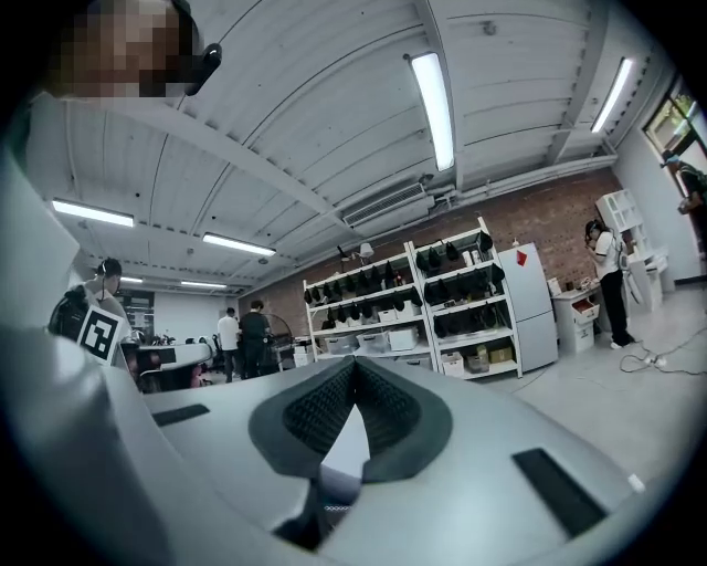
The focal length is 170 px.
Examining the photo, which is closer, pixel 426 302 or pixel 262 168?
pixel 262 168

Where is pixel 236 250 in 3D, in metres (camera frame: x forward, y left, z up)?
(3.372, 2.747, 0.617)

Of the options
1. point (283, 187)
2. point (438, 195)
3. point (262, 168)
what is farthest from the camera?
point (438, 195)

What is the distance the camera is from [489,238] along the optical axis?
1.704 m

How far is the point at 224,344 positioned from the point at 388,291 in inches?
169.43

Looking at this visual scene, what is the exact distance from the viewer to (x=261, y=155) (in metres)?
1.493

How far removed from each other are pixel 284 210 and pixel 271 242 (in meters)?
1.204

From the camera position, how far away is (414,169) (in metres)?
2.084

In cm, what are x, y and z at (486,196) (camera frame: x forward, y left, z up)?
(218.7, -218.4, 134.4)

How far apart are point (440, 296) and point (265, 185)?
9.055 ft

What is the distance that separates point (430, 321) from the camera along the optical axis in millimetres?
2055

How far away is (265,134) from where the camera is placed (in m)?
1.267

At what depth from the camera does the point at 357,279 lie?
9.122 ft

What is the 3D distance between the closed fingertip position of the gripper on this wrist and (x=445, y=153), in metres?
2.127

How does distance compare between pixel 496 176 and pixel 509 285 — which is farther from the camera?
pixel 496 176

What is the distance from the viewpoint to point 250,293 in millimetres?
5796

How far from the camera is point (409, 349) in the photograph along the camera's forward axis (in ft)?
7.147

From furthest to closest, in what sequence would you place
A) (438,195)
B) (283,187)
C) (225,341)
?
1. (225,341)
2. (438,195)
3. (283,187)

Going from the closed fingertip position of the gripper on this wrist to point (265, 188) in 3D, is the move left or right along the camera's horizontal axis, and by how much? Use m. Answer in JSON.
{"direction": "left", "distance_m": 1.243}

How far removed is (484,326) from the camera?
179.3 cm

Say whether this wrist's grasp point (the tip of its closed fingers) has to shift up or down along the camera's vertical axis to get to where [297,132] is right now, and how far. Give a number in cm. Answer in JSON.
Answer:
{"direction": "up", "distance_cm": 155.3}

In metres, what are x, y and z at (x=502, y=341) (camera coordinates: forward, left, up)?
(1.886, -2.152, -0.941)

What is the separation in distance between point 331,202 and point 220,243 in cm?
198.1

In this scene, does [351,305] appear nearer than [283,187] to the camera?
No

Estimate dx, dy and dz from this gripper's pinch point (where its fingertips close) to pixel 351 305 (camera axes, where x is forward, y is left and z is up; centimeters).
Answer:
(255.4, 4.9, -41.0)

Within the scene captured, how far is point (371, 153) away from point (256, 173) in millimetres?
1375

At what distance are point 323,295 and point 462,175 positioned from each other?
323.9 cm
